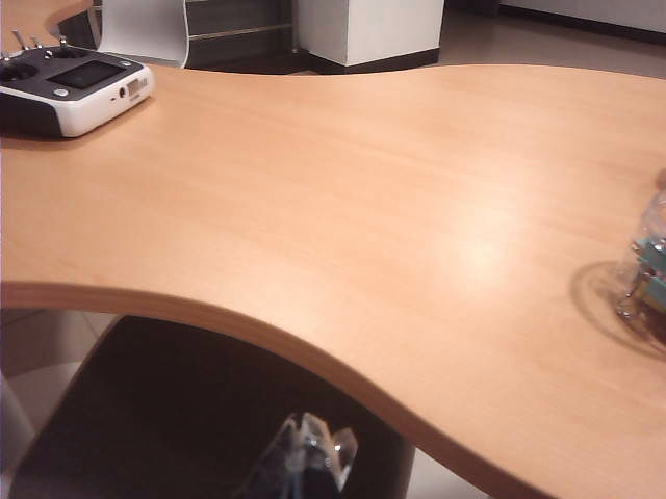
Operator: Please report the distance between the lens and the remote controller seen at (71, 85). Reply in plain English.
Robot: The distance from the camera to the remote controller seen at (71, 85) is 49.4 cm.
Operator: Identify the one closer to the camera: the jar seen at (647, 272) or the table seen at (343, 208). Reply in plain English.
Robot: Looking at the jar seen at (647, 272) and the table seen at (343, 208), the camera sits closer to the jar.
Operator: Compare point (193, 195) with point (580, 41): which one is closer to the camera? Reply in plain English.
Robot: Checking point (193, 195) against point (580, 41), the one with less depth is point (193, 195).
Operator: So how far away from us is point (623, 18) in this picture? Reply in plain English.
Robot: Relative to the camera, point (623, 18) sits at a depth of 405.4 cm.
